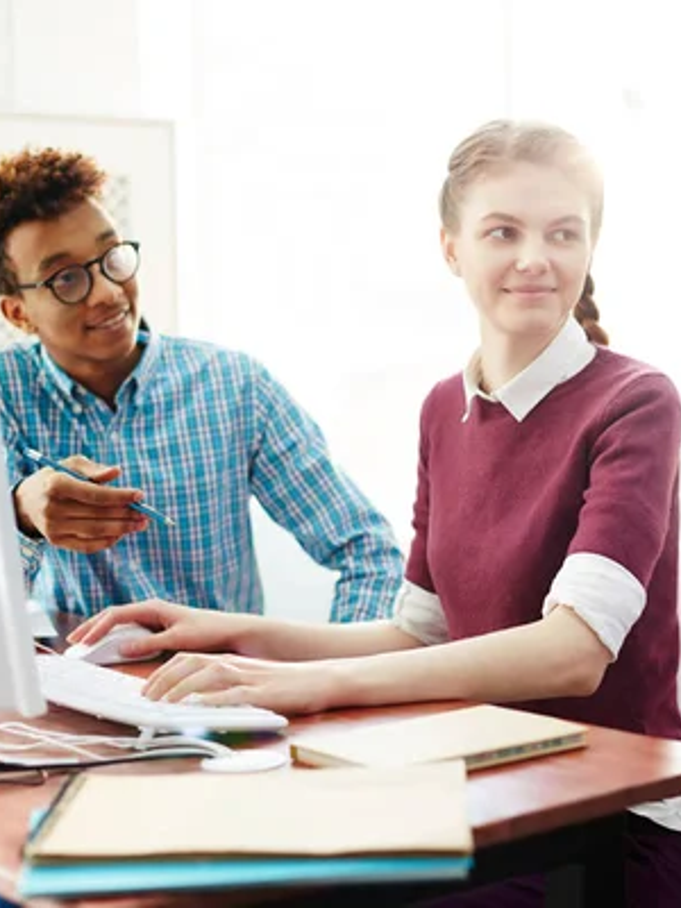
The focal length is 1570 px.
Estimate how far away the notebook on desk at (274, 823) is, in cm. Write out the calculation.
Edge pixels: (26, 837), (468, 820)
True size ≈ 31.9 cm
Size in pixels = √((468 - 26)² + (837 - 820)²) = 442 px
Depth = focal length × true size / size in pixels = 1570 × 31.9 / 442 = 113.3 cm
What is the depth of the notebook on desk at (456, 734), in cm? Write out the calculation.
Edge pixels: (293, 738), (585, 738)
True size ≈ 26.6 cm
Size in pixels = 585 - 293 = 292 px
Depth = focal length × true size / size in pixels = 1570 × 26.6 / 292 = 143.0 cm
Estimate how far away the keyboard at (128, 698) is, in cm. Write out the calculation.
Edge pixels: (37, 663), (284, 730)
True size ≈ 25.2 cm
Size in pixels = √((284 - 37)² + (730 - 663)²) = 256 px
Depth = focal length × true size / size in pixels = 1570 × 25.2 / 256 = 154.5 cm
